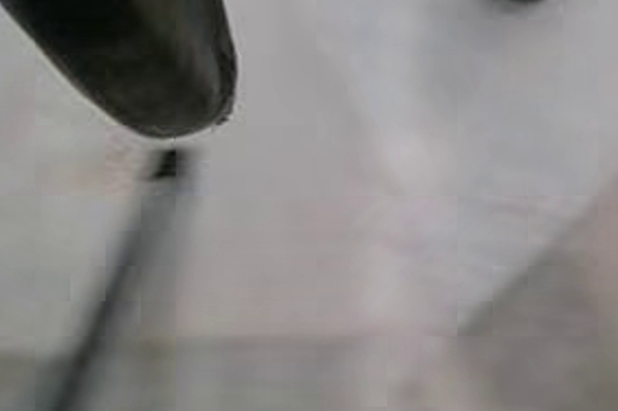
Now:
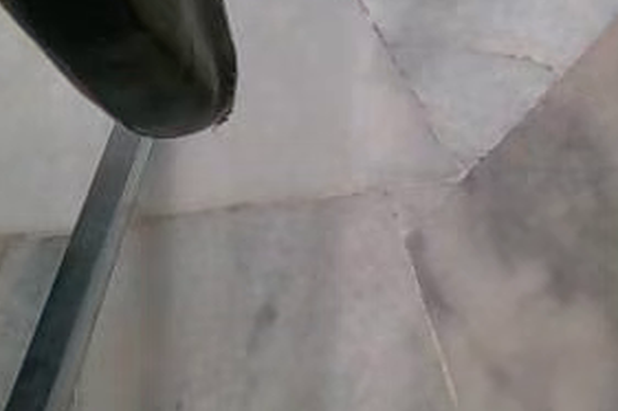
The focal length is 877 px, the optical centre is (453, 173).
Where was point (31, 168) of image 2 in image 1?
[35, 294]
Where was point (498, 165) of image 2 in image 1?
[497, 317]
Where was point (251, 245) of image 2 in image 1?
[246, 383]
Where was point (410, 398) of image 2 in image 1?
out of view
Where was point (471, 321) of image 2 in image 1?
out of view
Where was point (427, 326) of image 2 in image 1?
out of view
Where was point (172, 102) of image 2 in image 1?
on the gripper
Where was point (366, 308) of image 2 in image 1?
out of view
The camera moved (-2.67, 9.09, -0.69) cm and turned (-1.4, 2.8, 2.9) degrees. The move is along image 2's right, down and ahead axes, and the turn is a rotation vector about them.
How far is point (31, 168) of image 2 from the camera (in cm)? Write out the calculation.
Same point in image 1: (35, 294)
Lens distortion: small
Corrected for the turn = (35, 294) rotated by (1.4, -2.8, -2.9) degrees = (-11, 297)
Shift in y = 297 - 168 = 129 px
Pixels from centre = 297 - 173 = 124 px
Depth = (focal length * move down - pixels from centre * move ahead) / shift = (877 * 9.09 - 124 * (-0.69)) / 129 = (7971.93 - (-85.56)) / 129 = 8057.49 / 129 = 62.5 cm
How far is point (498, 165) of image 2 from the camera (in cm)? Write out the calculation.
Same point in image 1: (497, 317)
Lens distortion: small
Corrected for the turn = (497, 317) rotated by (1.4, -2.8, -2.9) degrees = (461, 294)
Shift in y = 294 - 165 = 129 px
Pixels from centre = 294 - 173 = 121 px
Depth = (focal length * move down - pixels from centre * move ahead) / shift = (877 * 9.09 - 121 * (-0.69)) / 129 = (7971.93 - (-83.49)) / 129 = 8055.42 / 129 = 62.4 cm
